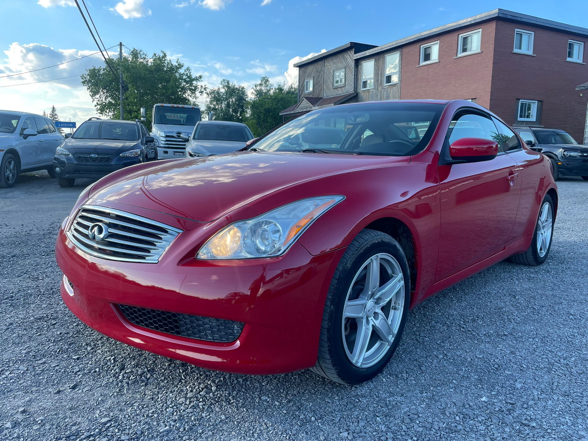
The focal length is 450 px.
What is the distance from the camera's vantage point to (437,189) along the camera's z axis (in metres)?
2.66

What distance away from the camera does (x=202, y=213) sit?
2.03 m

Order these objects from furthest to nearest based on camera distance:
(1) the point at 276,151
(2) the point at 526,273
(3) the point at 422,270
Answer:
(2) the point at 526,273
(1) the point at 276,151
(3) the point at 422,270

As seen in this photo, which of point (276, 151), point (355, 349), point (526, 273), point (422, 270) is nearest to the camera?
point (355, 349)

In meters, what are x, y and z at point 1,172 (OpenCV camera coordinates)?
(-6.33, -1.03, 9.71)

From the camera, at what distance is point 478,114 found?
3.62 metres

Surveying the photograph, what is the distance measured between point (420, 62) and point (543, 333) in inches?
891

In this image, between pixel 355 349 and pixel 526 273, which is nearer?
pixel 355 349

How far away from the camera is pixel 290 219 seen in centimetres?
195

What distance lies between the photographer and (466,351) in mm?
2613

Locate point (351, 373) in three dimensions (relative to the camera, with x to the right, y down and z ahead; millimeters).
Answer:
(268, 719, 2109)

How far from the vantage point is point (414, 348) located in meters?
2.64

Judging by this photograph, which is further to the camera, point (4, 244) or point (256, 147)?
point (4, 244)

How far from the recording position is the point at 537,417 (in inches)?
78.5

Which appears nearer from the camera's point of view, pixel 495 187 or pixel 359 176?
pixel 359 176

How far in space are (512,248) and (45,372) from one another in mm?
3489

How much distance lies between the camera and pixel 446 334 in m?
2.83

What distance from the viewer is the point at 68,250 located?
2295mm

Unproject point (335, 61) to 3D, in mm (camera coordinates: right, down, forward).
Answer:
(2785, -10696, 30203)

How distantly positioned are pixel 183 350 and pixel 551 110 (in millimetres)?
23630

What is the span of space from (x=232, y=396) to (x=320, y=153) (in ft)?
5.37

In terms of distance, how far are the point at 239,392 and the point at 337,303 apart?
0.66m

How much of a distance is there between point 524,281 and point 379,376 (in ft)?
7.49
